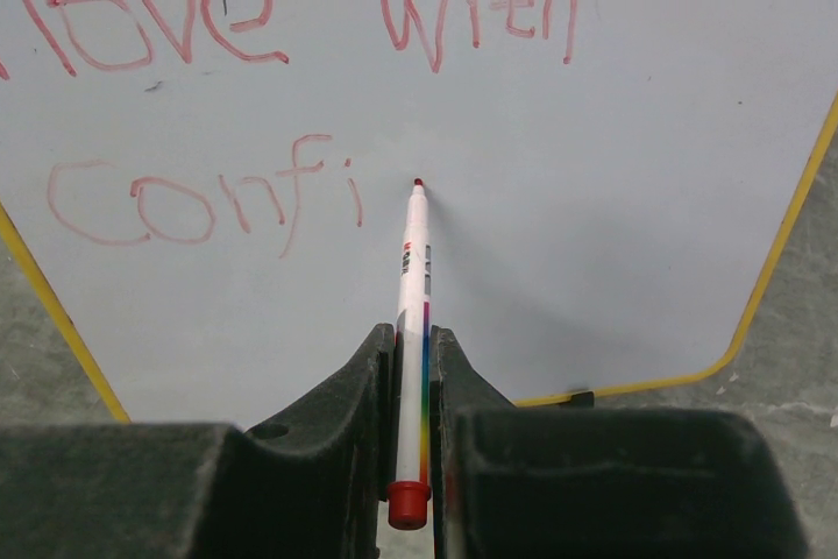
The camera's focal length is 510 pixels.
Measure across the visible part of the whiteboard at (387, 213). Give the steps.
Real size ≈ 33.9 cm
Opposite edges: (5, 213), (792, 213)
Size in pixels = 792 - 5 = 787 px
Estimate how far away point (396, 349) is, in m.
0.14
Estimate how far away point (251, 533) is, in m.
0.05
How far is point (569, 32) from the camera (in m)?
0.18
